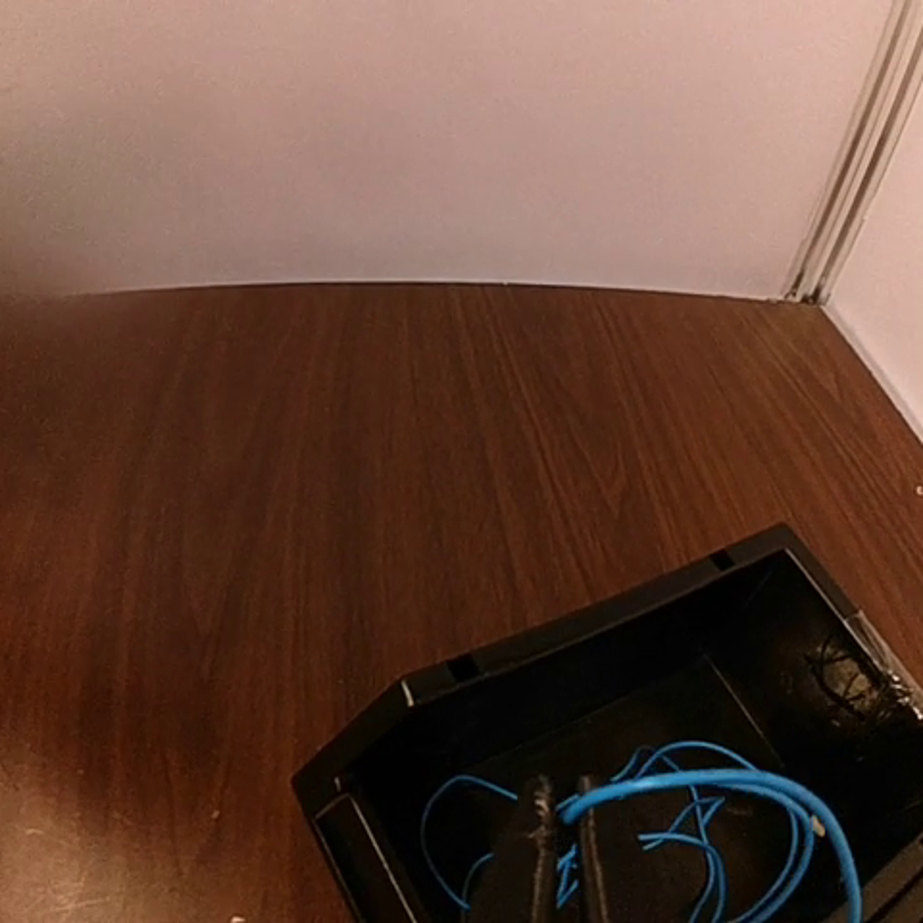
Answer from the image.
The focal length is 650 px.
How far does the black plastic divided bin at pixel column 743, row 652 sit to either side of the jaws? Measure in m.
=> 0.071 m to the right.
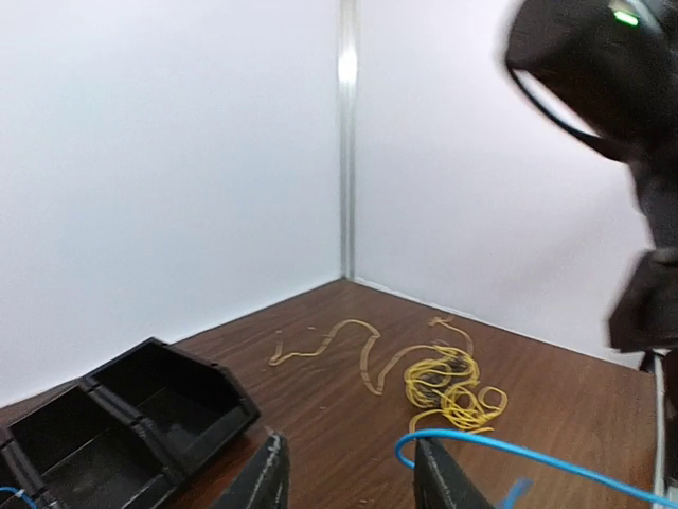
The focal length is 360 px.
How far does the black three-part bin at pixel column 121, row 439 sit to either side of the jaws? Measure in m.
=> 0.245 m to the left.
